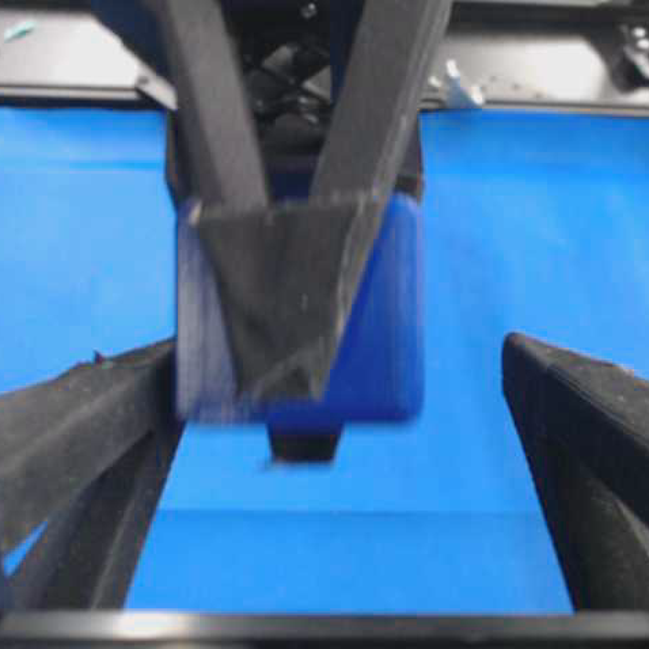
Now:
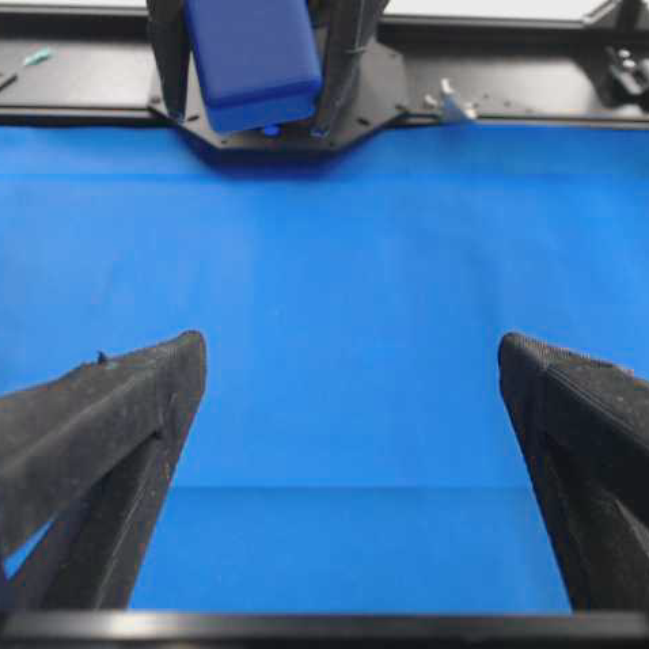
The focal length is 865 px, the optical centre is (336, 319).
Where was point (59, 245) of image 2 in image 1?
[40, 239]
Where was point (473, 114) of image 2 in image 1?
[480, 99]
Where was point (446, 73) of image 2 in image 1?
[451, 53]
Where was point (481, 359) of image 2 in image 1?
[486, 368]
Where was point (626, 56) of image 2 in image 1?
[641, 35]
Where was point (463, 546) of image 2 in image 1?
[466, 576]
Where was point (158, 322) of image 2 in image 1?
[144, 325]
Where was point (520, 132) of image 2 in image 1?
[530, 119]
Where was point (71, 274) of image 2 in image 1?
[52, 272]
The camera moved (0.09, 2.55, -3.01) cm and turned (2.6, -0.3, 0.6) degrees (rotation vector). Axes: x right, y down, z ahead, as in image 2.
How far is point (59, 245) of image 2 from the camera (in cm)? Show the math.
Match in image 1: (40, 239)
Lens distortion: small
With the camera's turn undone = (40, 239) rotated by (-2.6, 0.3, -0.6) degrees = (45, 282)
Disparity in y = 282 - 245 = 37 px
Pixels from centre = 282 - 319 = -37 px
Depth = (focal length * move down - pixels from centre * move ahead) / disparity = (865 * 2.55 - (-37) * (-3.01)) / 37 = (2205.75 - 111.37) / 37 = 2094.38 / 37 = 56.6 cm
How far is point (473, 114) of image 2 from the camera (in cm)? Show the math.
Match in image 1: (480, 99)
Lens distortion: small
With the camera's turn undone = (480, 99) rotated by (-2.6, 0.3, -0.6) degrees = (481, 139)
Disparity in y = 139 - 114 = 25 px
Pixels from centre = 139 - 319 = -180 px
Depth = (focal length * move down - pixels from centre * move ahead) / disparity = (865 * 2.55 - (-180) * (-3.01)) / 25 = (2205.75 - 541.8) / 25 = 1663.95 / 25 = 66.6 cm
